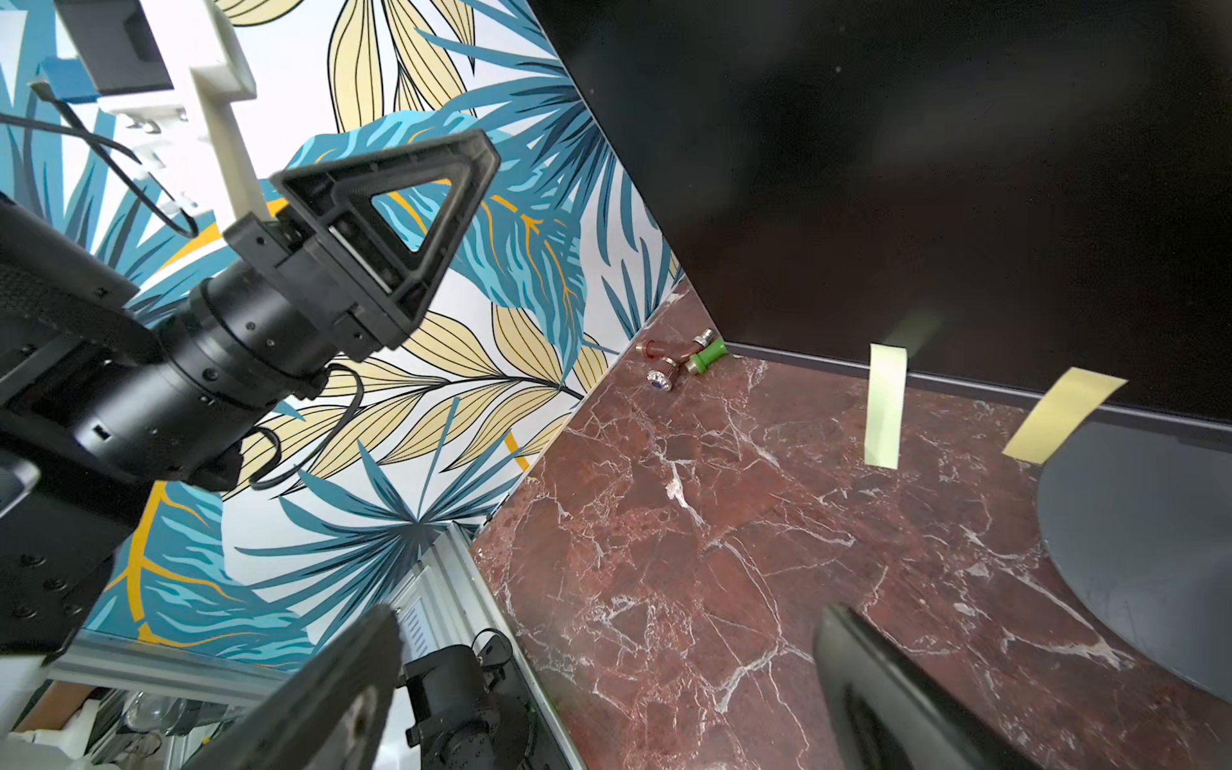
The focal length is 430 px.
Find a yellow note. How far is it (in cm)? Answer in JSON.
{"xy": [1084, 389], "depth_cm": 21.6}
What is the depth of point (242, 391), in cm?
19.7
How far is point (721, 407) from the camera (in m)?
0.560
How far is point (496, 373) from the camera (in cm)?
65.9
